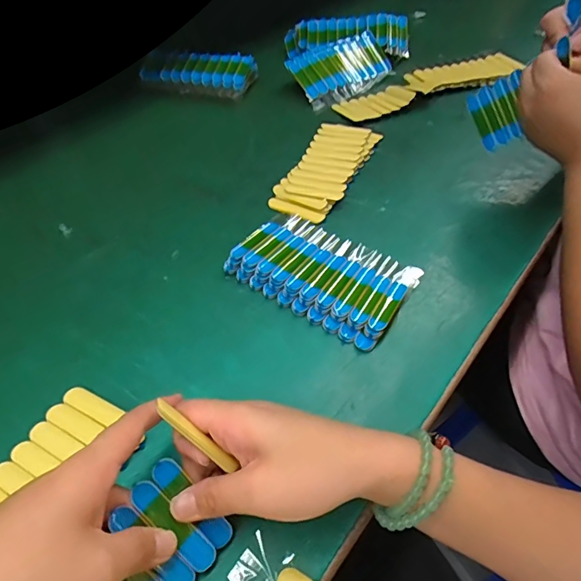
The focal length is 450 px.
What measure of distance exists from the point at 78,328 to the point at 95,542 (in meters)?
0.216

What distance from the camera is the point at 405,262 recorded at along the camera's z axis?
1.351ft

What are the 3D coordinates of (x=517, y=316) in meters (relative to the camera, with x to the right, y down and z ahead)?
(0.284, 0.033, 0.558)

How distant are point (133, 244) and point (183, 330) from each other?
12.3 cm

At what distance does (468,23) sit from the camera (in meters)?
1.114

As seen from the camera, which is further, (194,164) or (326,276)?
(194,164)

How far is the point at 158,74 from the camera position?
0.630 m

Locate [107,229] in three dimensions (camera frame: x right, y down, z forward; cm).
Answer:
(-18.5, -6.2, 45.2)

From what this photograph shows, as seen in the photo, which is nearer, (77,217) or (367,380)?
(367,380)

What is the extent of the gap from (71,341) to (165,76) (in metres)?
0.432

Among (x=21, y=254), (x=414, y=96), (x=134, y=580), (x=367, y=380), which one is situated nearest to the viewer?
(x=134, y=580)

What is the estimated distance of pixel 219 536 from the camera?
0.261 metres

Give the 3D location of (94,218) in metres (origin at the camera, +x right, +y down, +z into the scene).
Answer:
(-0.202, -0.074, 0.461)

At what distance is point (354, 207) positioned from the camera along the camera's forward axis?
0.474 meters

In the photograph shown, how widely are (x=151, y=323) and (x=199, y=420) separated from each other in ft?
0.478

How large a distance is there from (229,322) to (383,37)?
1.785ft

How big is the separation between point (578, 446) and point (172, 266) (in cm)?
48.7

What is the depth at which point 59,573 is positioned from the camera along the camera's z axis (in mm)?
180

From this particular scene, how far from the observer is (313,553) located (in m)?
0.267

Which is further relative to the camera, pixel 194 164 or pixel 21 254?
pixel 194 164

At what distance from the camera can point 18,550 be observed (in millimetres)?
175

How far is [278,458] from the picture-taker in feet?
0.765

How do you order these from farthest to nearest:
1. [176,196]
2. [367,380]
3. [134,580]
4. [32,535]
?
1. [176,196]
2. [367,380]
3. [134,580]
4. [32,535]
